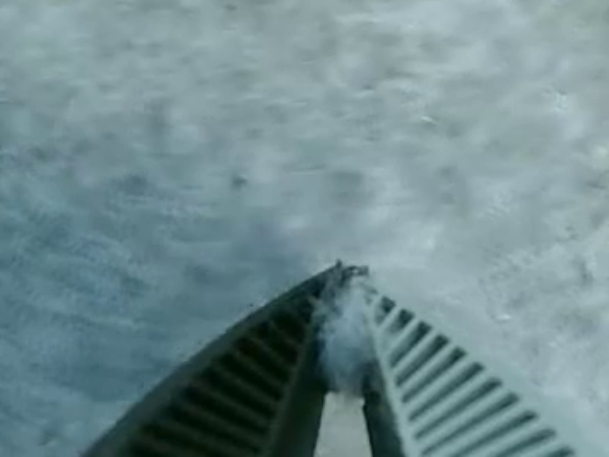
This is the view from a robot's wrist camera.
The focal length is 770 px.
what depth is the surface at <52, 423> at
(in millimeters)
The surface at <52, 423> sits about 139 mm away.
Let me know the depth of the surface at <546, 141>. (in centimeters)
14.1 cm or so.
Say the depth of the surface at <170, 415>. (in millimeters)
98 mm from the camera.
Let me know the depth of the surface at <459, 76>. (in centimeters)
Approximately 14.2 cm.
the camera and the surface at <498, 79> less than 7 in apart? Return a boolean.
true
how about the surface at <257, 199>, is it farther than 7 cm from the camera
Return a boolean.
true
